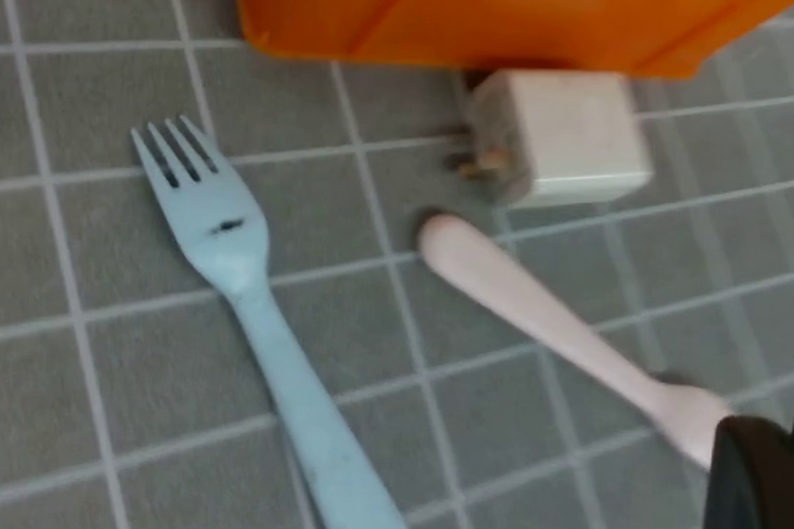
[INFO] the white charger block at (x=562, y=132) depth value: 31.8 cm
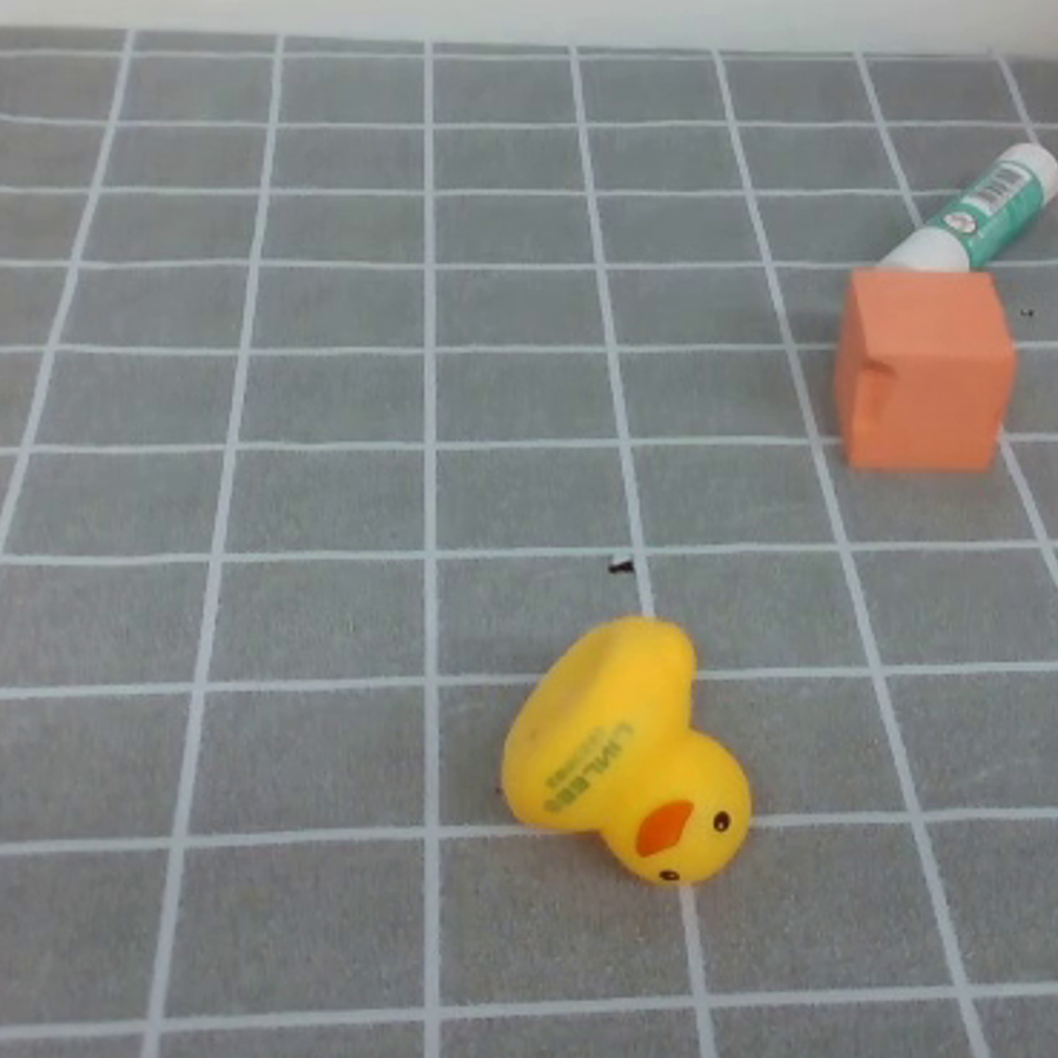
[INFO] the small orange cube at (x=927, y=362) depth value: 42.1 cm
